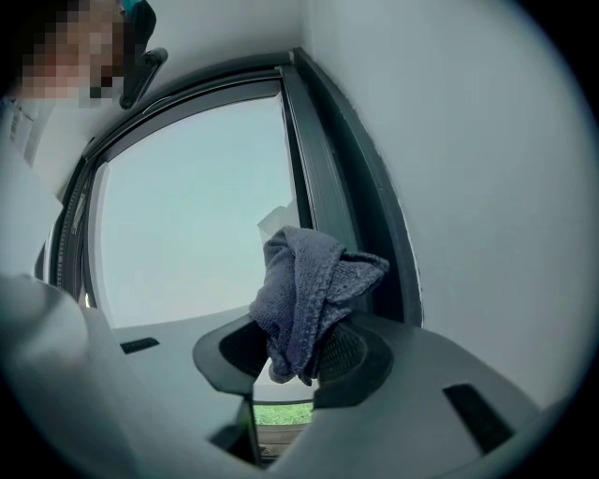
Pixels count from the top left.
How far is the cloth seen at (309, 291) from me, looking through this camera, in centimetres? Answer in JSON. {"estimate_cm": 7.0}
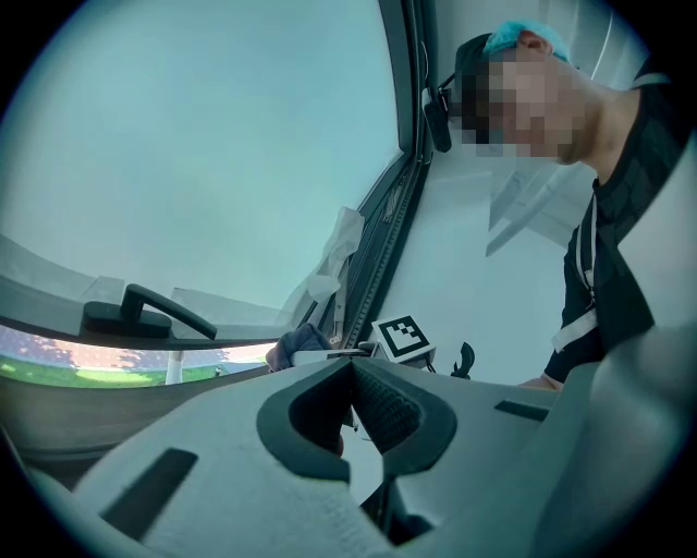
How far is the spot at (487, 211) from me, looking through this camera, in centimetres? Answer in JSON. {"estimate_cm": 46.4}
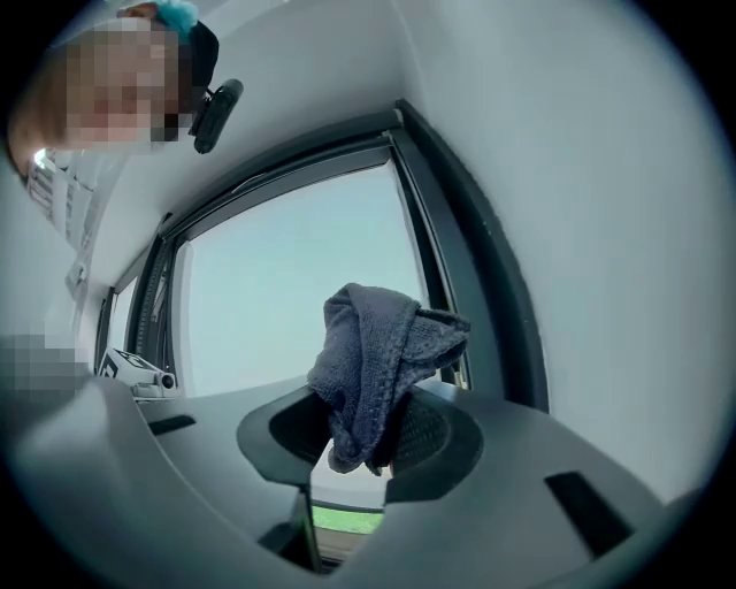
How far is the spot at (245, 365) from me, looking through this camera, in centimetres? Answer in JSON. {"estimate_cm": 36.2}
